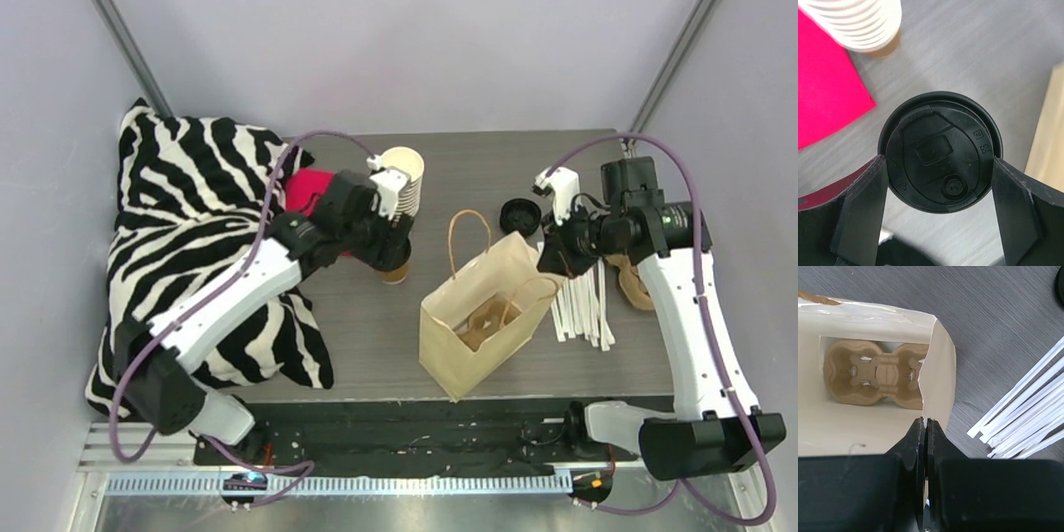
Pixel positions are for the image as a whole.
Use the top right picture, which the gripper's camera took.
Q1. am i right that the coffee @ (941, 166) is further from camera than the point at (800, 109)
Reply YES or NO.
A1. NO

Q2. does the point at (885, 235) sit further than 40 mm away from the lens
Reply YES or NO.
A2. YES

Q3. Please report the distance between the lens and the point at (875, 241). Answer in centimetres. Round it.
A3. Around 7 cm

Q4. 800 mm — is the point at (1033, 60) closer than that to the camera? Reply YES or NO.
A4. YES

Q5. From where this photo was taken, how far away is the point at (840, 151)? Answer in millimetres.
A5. Around 348 mm

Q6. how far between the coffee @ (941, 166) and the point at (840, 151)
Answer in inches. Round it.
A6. Around 10 in

